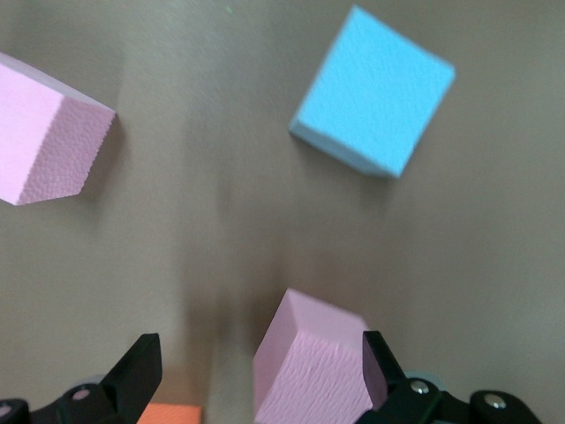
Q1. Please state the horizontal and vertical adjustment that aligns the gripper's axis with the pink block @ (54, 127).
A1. left by 102 mm / up by 101 mm

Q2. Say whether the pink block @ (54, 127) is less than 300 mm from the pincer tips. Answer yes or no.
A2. yes

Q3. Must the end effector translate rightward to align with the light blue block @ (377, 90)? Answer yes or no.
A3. yes

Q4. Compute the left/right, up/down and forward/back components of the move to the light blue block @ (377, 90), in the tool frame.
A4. right by 56 mm / up by 119 mm / forward by 16 mm

